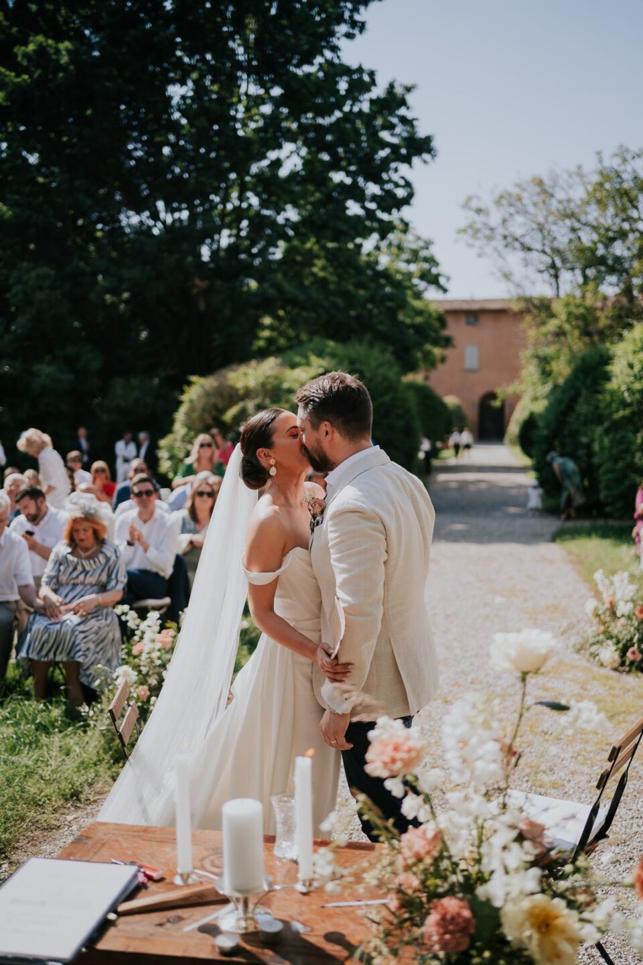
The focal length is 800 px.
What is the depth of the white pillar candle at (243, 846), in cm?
190.6
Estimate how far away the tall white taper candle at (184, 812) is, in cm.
203.5
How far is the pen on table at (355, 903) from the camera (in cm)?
204.7
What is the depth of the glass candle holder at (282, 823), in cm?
218.8
